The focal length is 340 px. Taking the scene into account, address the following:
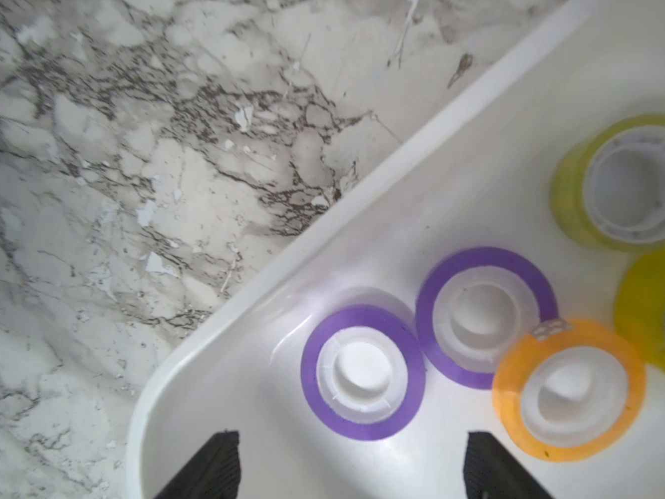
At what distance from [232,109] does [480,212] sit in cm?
11.2

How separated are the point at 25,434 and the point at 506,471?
0.825 ft

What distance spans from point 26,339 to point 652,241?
0.286m

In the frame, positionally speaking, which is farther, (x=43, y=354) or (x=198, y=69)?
(x=43, y=354)

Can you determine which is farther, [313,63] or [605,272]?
[313,63]

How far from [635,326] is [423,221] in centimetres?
8.2

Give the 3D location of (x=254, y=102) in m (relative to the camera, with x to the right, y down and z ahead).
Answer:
(-0.033, -0.058, 0.147)

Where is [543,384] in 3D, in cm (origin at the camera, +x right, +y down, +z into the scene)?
(8.3, 5.0, 12.7)

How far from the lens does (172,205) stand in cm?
15.9

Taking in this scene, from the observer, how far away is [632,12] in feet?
0.383

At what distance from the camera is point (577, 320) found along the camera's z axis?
11.8cm

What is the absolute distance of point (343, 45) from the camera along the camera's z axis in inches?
5.42

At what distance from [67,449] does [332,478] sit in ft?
0.500

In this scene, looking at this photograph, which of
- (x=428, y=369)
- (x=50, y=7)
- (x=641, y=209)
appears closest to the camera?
(x=641, y=209)

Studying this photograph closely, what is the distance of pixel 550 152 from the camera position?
0.410 ft

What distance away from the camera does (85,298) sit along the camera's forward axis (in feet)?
0.573

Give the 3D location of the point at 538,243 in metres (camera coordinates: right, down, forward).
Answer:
(0.078, -0.002, 0.125)

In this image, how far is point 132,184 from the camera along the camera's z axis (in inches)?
6.40

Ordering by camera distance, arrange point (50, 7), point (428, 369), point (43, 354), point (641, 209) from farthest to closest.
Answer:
point (43, 354)
point (50, 7)
point (428, 369)
point (641, 209)

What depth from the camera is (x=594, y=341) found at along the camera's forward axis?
0.113 m

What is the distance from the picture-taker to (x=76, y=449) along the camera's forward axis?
18.6 cm

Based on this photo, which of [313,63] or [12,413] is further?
[12,413]

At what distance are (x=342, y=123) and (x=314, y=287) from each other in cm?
6.5
